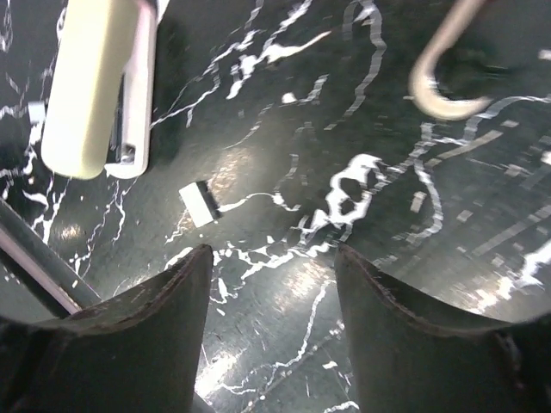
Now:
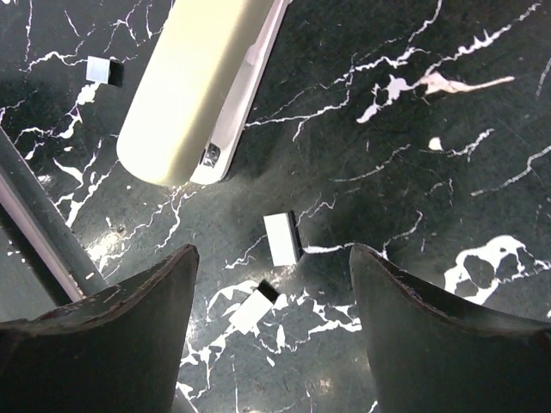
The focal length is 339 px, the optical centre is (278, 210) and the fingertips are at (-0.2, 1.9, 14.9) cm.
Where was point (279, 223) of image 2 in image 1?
[192, 192]
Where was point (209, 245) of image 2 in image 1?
[151, 227]
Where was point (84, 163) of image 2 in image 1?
[46, 188]
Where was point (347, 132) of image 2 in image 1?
[224, 108]
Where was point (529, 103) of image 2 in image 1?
[344, 48]
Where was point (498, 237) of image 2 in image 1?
[356, 157]
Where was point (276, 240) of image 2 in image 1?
[193, 208]
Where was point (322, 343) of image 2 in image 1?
[255, 284]
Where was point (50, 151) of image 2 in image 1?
[19, 186]
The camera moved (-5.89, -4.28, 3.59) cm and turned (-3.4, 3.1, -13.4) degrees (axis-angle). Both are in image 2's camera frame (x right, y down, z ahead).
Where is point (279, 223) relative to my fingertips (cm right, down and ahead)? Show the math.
Same point in image 1: (192, 192)
Lens distortion: small
Without the rotation = (192, 192) rotated by (3.4, -3.1, 13.4) degrees = (181, 149)
Disparity in x = 181 - 279 = -98 px
Pixels from centre = 181 - 278 = -97 px
Depth = (focal length * move right - pixels from centre * move ahead) / disparity = (339 * (-5.89) - (-97) * 3.59) / (-98) = (-1996.71 - (-348.23)) / (-98) = -1648.48 / (-98) = 16.8 cm
Right of the camera = (x - centre x) * depth / focal length = (279 - 278) * 16.8 / 339 = 0.0 cm
Down from the camera = (y - centre y) * depth / focal length = (223 - 210) * 16.8 / 339 = 0.6 cm
From the fingertips = (right, down, depth) - fingertips = (0.0, 0.6, 16.8) - (-0.2, 1.9, 14.9) = (0.2, -1.3, 1.9) cm
Would the fingertips close on that exact spot? no
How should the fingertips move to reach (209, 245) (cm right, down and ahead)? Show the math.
Same point in image 1: (151, 227)
Lens distortion: small
Without the rotation = (151, 227) rotated by (3.4, -3.1, 13.4) degrees = (131, 174)
Disparity in x = 131 - 209 = -78 px
Pixels from centre = 131 - 278 = -147 px
Depth = (focal length * move right - pixels from centre * move ahead) / disparity = (339 * (-5.89) - (-147) * 3.59) / (-78) = (-1996.71 - (-527.73)) / (-78) = -1468.98 / (-78) = 18.8 cm
Right of the camera = (x - centre x) * depth / focal length = (209 - 278) * 18.8 / 339 = -3.8 cm
Down from the camera = (y - centre y) * depth / focal length = (245 - 210) * 18.8 / 339 = 1.9 cm
From the fingertips = (right, down, depth) - fingertips = (-3.8, 1.9, 18.8) - (-0.2, 1.9, 14.9) = (-3.6, 0.0, 3.9) cm
Would the fingertips close on that exact spot? no
